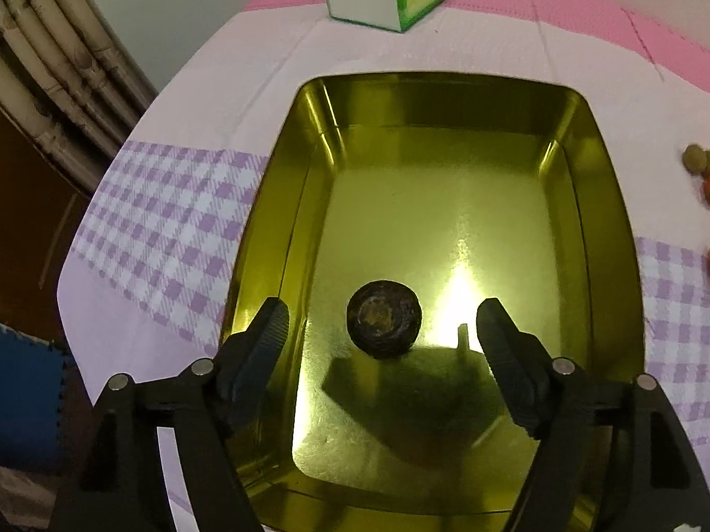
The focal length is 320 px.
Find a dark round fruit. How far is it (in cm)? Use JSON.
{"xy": [382, 312], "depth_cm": 13.8}
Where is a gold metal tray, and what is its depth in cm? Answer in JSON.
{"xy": [465, 189], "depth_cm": 18.5}
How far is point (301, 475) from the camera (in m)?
0.122
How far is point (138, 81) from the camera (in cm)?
73.9
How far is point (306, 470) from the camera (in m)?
0.124
